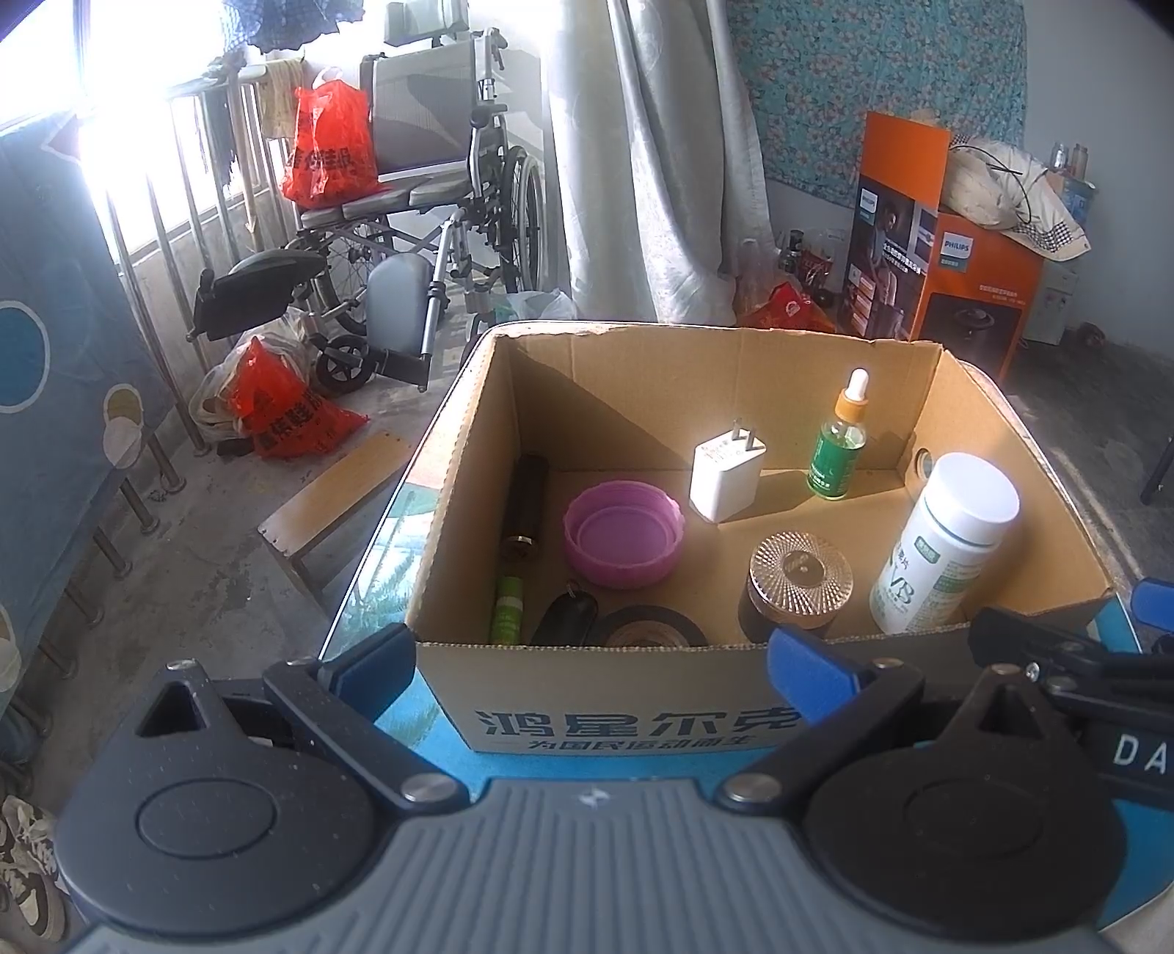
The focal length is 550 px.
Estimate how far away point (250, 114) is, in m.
1.199
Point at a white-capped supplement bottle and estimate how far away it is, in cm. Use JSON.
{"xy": [968, 505], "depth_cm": 22.2}
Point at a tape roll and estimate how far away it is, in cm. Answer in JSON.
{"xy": [633, 624], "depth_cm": 30.8}
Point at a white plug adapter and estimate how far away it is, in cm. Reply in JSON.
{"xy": [727, 465], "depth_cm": 34.5}
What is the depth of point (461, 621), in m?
0.249
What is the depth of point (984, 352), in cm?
126.3
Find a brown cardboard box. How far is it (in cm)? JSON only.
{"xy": [601, 398], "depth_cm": 37.8}
